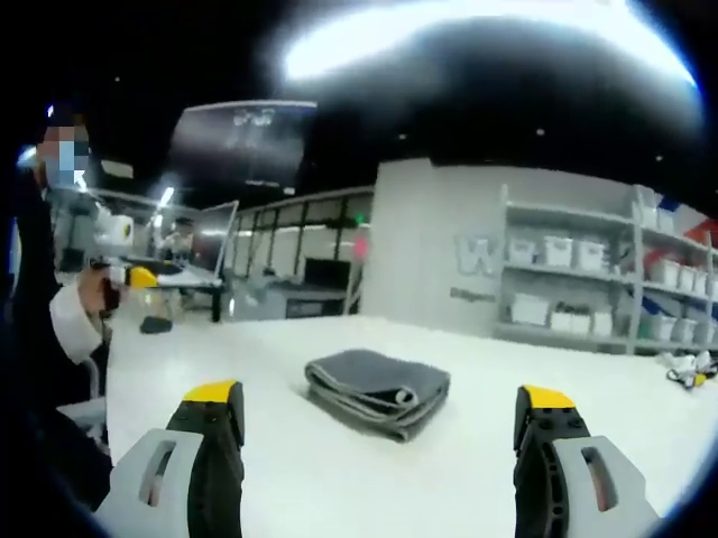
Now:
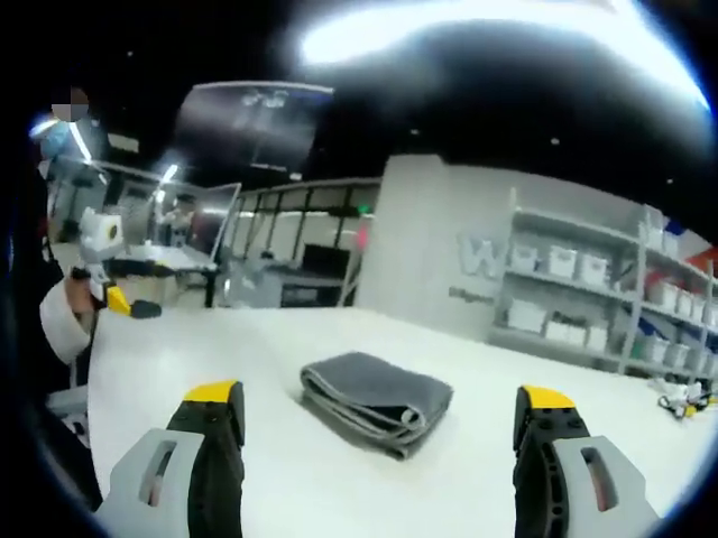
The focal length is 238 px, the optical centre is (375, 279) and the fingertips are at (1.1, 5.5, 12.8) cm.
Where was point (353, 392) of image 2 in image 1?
[353, 382]
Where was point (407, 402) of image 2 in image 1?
[402, 385]
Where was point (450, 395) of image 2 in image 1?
[448, 380]
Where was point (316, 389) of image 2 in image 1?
[320, 383]
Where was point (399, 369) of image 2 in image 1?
[396, 359]
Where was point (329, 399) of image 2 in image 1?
[332, 391]
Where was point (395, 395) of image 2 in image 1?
[392, 380]
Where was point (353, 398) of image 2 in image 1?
[354, 387]
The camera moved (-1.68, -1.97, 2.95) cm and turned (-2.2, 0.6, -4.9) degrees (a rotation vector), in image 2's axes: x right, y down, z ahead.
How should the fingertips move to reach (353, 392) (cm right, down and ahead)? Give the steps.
Match in image 1: (353, 382)
Lens distortion: too large to triangulate
Depth ≈ 29.3 cm
Right of the camera ≈ -2.9 cm
Down from the camera ≈ 15.2 cm
From the fingertips = (right, down, depth) − fingertips = (-2.9, 15.2, 29.3) − (1.1, 5.5, 12.8) = (-4.0, 9.7, 16.5) cm
Between the fingers? no
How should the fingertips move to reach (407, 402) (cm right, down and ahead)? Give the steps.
Match in image 1: (402, 385)
Lens distortion: too large to triangulate
Depth ≈ 25.3 cm
Right of the camera ≈ 3.8 cm
Down from the camera ≈ 14.6 cm
From the fingertips = (right, down, depth) − fingertips = (3.8, 14.6, 25.3) − (1.1, 5.5, 12.8) = (2.7, 9.1, 12.5) cm
Between the fingers? no
